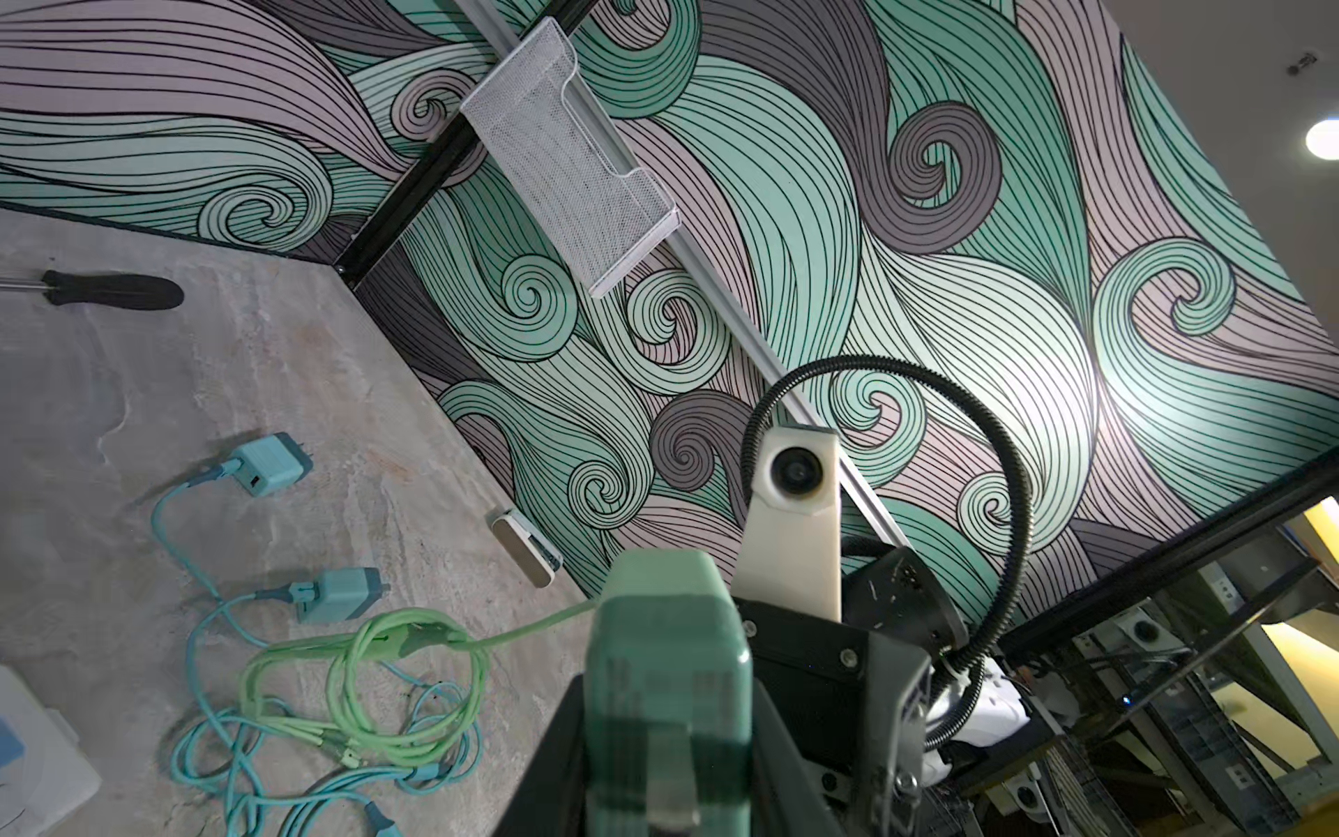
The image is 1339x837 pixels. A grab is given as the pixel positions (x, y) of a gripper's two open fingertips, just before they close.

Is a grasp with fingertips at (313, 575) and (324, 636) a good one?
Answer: Yes

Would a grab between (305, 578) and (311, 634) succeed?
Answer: Yes

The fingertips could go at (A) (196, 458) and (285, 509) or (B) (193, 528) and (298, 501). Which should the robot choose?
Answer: A

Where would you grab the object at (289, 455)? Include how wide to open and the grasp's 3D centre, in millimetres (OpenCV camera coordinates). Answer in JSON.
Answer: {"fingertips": [[234, 442], [295, 502]], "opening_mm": 67, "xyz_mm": [-348, 34, 413]}

